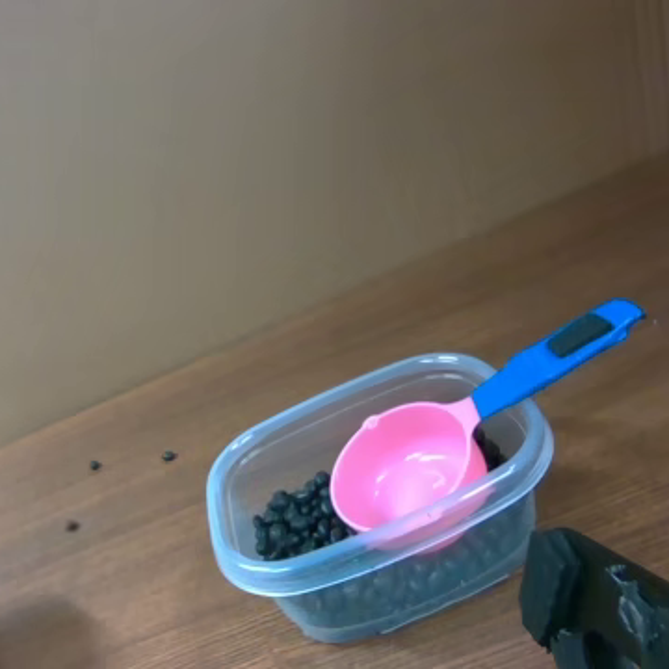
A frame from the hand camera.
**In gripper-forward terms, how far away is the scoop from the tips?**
17.7 centimeters.

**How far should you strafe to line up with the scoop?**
Right: 7.9 centimeters.

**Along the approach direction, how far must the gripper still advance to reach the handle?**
15.8 centimeters.

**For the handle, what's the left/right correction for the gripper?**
Right: 12.2 centimeters.

